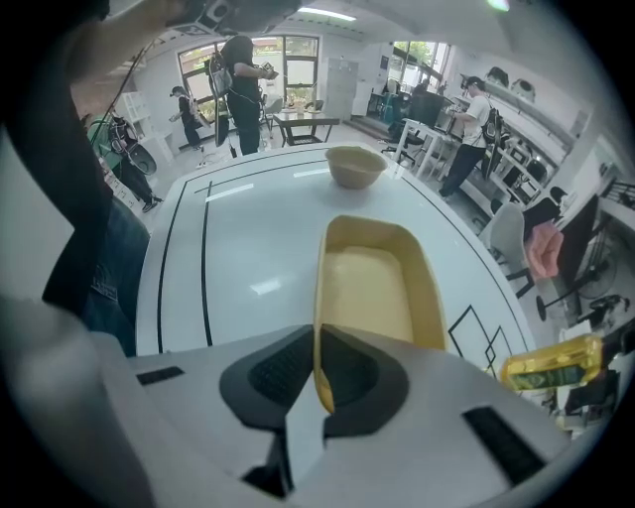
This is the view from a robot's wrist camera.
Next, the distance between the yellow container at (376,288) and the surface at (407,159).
3.272 m
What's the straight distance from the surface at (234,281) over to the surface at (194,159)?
3.492 m
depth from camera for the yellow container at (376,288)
0.141 m
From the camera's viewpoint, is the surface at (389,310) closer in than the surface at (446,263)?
yes
